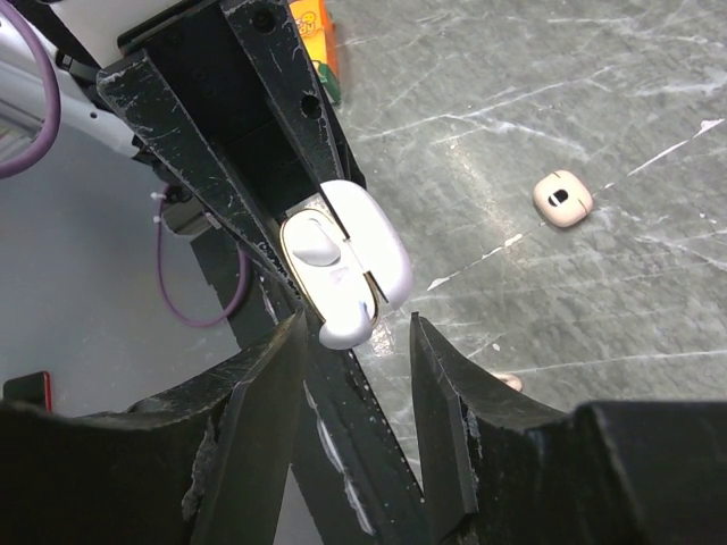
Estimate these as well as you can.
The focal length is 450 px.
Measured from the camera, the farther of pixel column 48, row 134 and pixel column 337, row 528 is pixel column 337, row 528.
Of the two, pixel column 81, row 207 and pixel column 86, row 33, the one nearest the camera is pixel column 86, row 33.
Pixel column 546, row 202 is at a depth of 43.5 centimeters.
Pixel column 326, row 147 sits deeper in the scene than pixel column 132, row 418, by 11.0 centimeters.
